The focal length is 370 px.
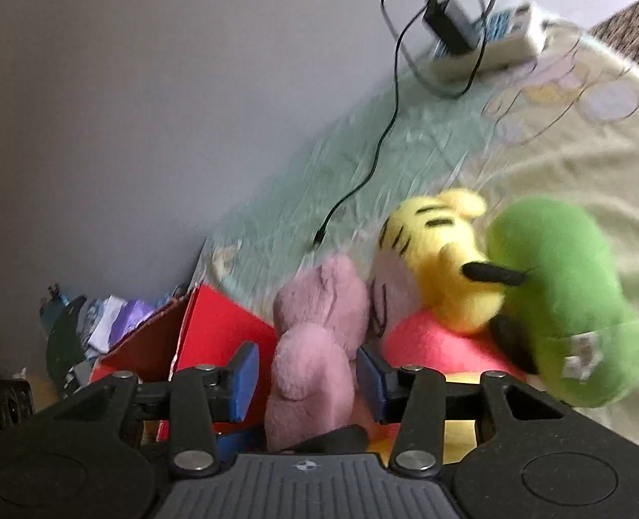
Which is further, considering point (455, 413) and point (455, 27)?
point (455, 27)

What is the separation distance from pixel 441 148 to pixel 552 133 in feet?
0.422

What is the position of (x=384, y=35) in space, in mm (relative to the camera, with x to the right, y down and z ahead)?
(101, -339, 498)

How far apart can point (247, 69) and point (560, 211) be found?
0.526m

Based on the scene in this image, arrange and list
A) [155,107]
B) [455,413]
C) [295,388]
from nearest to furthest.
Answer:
1. [455,413]
2. [295,388]
3. [155,107]

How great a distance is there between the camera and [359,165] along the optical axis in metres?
0.484

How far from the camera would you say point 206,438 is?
6.2cm

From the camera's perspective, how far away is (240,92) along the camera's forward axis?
0.574m

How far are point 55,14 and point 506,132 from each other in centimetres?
70.9

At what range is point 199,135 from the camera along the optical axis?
0.632 m

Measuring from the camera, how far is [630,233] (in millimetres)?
182

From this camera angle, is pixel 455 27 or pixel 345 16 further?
pixel 345 16

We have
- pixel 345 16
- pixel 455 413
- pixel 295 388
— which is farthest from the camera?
pixel 345 16

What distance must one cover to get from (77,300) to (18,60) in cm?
61.7

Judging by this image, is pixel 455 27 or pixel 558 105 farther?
pixel 455 27

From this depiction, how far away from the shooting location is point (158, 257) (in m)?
0.858

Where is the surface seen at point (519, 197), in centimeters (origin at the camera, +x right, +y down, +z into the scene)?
(15.8, -4.8, 26.8)

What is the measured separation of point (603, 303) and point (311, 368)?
132 mm

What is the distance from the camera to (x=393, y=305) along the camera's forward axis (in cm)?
20.2

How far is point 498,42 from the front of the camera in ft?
1.122

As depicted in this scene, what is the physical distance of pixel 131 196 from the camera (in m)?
0.729

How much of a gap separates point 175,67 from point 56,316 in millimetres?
912

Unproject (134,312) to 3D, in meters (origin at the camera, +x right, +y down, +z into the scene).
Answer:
(-0.416, 0.120, 0.779)
